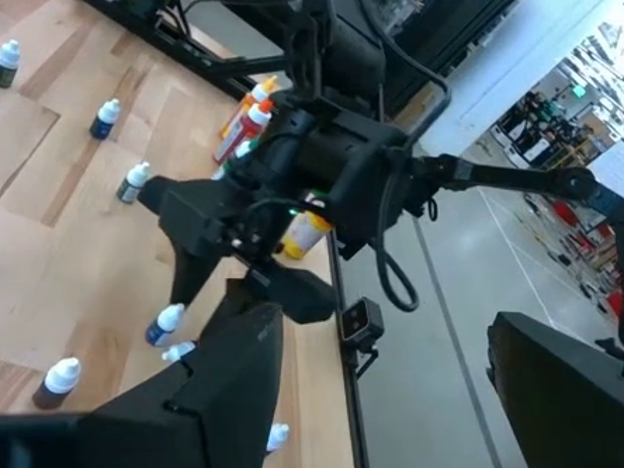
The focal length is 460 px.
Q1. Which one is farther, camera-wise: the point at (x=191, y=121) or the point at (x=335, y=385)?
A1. point at (x=191, y=121)

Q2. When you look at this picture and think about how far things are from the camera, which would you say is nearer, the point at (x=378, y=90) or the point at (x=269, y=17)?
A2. point at (x=378, y=90)

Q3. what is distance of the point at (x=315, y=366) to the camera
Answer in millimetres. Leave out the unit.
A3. 458

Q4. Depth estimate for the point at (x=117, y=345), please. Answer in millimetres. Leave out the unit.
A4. 358

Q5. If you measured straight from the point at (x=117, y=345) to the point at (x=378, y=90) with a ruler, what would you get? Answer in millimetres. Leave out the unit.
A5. 276

